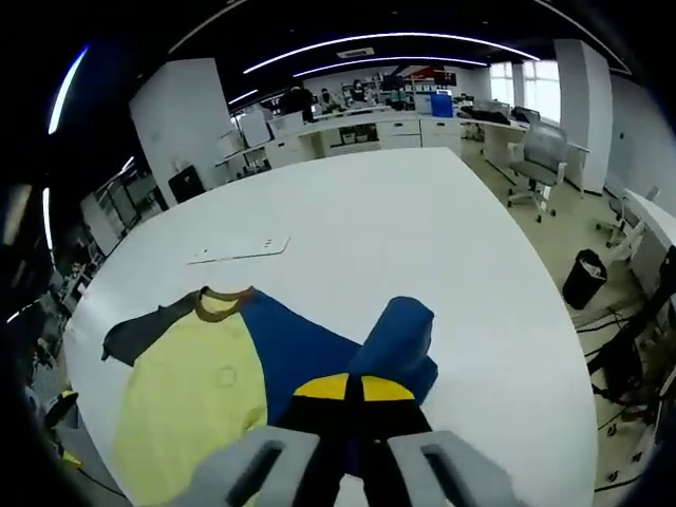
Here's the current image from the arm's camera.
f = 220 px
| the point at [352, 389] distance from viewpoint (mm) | 102 |
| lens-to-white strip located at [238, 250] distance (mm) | 437 |
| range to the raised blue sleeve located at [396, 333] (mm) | 126 |
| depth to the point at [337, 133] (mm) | 4021 |
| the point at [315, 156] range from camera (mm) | 2356 |
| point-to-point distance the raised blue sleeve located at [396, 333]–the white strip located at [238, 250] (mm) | 419 |
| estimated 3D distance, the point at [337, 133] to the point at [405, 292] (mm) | 4756 |
